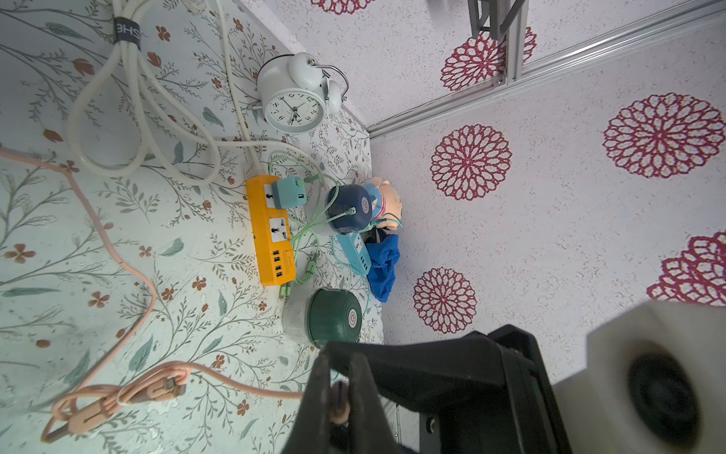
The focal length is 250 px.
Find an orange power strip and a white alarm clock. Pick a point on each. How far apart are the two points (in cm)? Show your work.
Orange power strip: at (270, 223), depth ~ 37.5 cm
White alarm clock: at (301, 95), depth ~ 36.3 cm
Difference in the image plane ~ 17.7 cm
Depth difference = 37.5 - 36.3 = 1.2 cm
Distance = sqrt(difference in the image plane**2 + depth difference**2) = sqrt(17.7**2 + 1.2**2) = 17.7 cm
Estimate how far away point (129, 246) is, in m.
0.254
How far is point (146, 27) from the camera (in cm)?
29.1
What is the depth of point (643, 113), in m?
0.559
